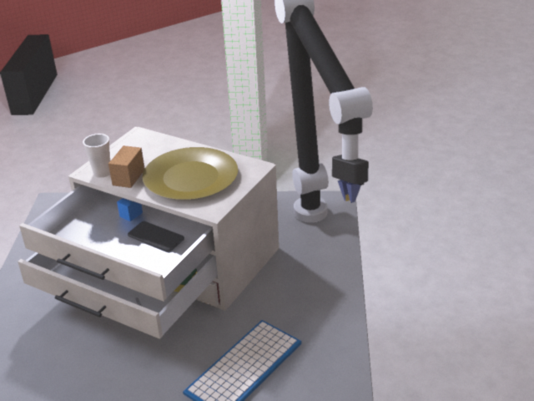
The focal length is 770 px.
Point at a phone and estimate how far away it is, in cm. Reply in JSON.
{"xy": [156, 236], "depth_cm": 199.6}
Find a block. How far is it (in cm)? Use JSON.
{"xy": [128, 209], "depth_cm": 204.8}
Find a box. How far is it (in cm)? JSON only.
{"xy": [127, 166], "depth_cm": 200.0}
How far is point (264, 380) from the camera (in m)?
1.854
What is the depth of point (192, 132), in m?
4.512
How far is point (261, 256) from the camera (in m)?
2.179
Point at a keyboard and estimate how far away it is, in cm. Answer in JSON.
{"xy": [244, 365], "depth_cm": 187.8}
